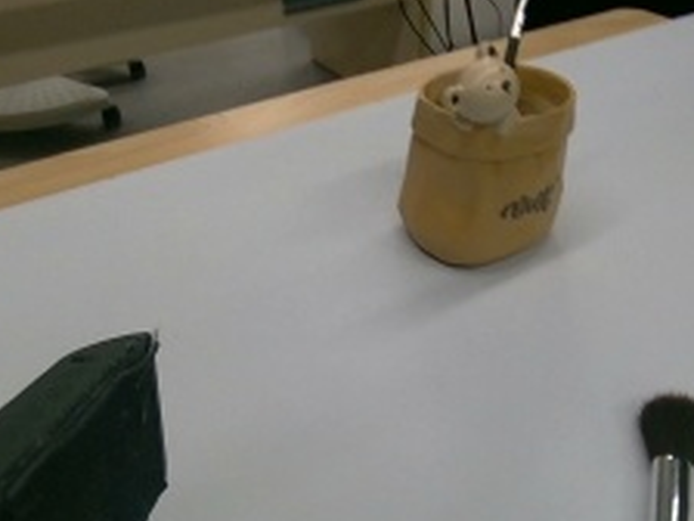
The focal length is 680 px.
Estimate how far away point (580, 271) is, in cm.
34.1
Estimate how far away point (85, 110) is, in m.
1.776
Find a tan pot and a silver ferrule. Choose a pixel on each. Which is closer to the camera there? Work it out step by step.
Tan pot: pixel (484, 181), depth ~ 31.1 cm
Silver ferrule: pixel (670, 472), depth ~ 23.6 cm
Comparison: 23.6 < 31.1
Closer: silver ferrule
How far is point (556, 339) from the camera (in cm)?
30.4
